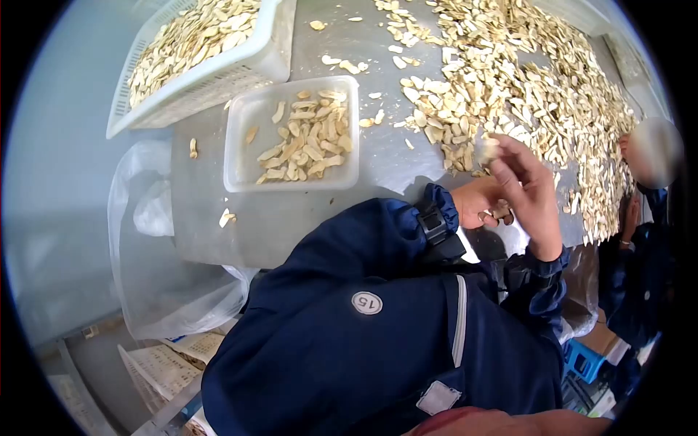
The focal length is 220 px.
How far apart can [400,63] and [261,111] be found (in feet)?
0.94

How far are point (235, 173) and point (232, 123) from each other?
105 millimetres

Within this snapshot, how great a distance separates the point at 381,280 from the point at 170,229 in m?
0.55

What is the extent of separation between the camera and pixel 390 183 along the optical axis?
372 millimetres

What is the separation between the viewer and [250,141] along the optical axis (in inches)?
15.63

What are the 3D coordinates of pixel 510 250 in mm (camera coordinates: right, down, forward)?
(319, 76, 333)

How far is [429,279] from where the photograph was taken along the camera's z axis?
0.25m

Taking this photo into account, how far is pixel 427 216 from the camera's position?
0.31 meters

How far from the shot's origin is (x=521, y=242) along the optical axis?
0.33 metres

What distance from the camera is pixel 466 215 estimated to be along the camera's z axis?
0.30 meters

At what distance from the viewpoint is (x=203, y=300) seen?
0.61 meters

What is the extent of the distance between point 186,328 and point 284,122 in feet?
2.11

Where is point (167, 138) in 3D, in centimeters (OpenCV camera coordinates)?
(-47.2, -19.3, 44.2)

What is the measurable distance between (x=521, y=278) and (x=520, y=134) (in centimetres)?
27.0

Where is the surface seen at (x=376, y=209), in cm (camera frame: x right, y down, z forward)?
(5.0, -0.1, 33.2)

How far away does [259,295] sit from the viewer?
219mm

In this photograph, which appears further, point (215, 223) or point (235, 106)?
point (215, 223)

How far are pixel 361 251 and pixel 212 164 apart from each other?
37.4cm

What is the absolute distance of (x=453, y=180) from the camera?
0.35 meters
